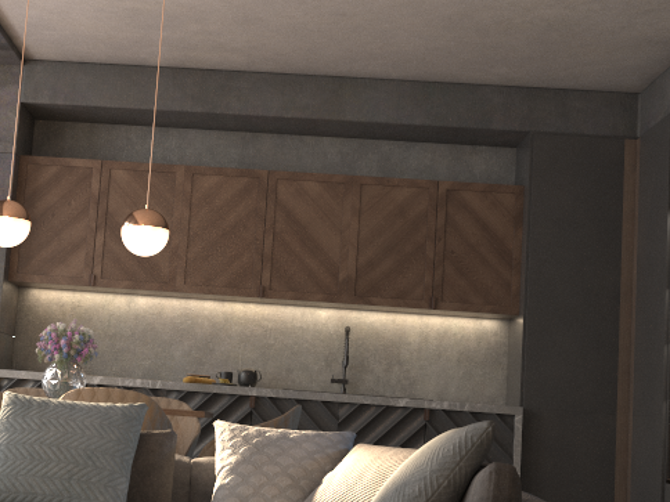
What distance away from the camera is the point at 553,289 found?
803 centimetres

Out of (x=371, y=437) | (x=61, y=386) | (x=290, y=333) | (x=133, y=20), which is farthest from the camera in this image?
(x=290, y=333)

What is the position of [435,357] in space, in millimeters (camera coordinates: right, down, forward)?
(675, 727, 8442)

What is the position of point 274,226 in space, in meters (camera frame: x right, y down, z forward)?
(-0.40, -0.17, 8.17)

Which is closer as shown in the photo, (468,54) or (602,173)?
(468,54)

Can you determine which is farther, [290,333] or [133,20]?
[290,333]

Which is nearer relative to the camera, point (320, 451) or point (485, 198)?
point (320, 451)

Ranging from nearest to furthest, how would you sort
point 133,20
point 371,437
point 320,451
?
1. point 320,451
2. point 133,20
3. point 371,437

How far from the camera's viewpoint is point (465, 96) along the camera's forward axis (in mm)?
8205

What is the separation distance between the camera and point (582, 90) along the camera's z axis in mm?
8248

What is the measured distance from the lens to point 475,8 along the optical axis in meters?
6.79

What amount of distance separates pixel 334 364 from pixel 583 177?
2054 millimetres

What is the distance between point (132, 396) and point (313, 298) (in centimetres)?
312

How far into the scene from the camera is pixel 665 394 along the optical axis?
23.9 feet

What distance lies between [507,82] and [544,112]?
12.7 inches

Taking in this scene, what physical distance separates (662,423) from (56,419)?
13.8 ft

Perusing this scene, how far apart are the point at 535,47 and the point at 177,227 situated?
256cm

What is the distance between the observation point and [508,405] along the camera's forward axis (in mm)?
8303

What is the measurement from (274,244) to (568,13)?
8.13 ft

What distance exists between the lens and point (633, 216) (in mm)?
8120

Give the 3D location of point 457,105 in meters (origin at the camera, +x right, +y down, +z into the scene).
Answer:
(0.80, -0.96, 8.19)

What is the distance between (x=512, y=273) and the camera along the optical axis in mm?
8190

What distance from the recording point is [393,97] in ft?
26.8
